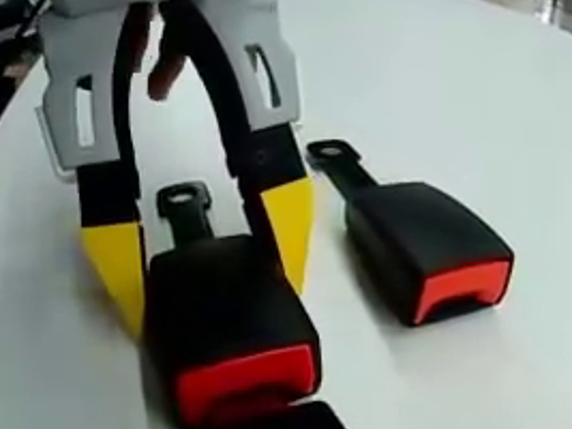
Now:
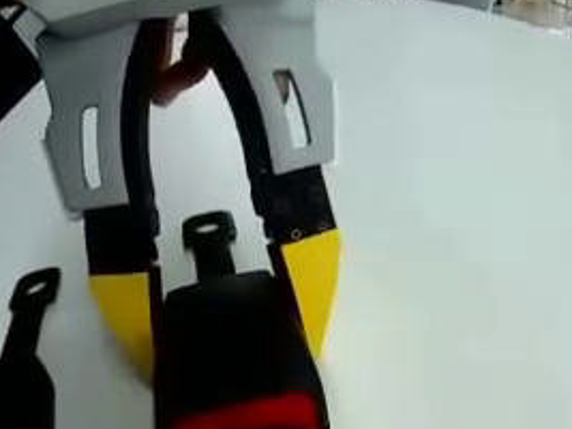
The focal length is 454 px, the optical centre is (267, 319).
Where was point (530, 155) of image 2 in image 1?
[554, 124]
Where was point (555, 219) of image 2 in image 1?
out of view
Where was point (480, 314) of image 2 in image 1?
[560, 227]
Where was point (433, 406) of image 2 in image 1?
[554, 280]
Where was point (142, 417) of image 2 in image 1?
[351, 288]
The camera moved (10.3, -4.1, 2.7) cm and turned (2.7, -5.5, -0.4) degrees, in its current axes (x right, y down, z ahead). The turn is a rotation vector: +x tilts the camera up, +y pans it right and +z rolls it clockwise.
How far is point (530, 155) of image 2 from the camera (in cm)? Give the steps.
Same point in image 1: (554, 124)
Lens distortion: too large to triangulate
Estimated depth ≈ 29.4 cm
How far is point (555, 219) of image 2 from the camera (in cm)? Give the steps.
Same point in image 1: out of view, so can't triangulate
Estimated depth ≈ 23.1 cm
